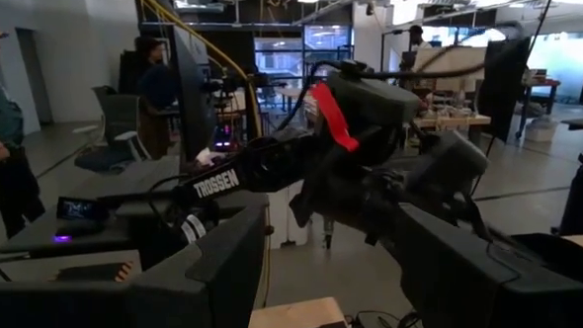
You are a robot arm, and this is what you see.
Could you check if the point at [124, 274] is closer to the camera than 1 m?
no
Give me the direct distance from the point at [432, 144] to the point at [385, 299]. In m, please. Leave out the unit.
1.94
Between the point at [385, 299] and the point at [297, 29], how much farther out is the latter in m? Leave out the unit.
2.97
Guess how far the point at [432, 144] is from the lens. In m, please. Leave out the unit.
0.27
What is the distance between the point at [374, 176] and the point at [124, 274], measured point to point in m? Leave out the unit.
2.42
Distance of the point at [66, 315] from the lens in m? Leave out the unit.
0.04
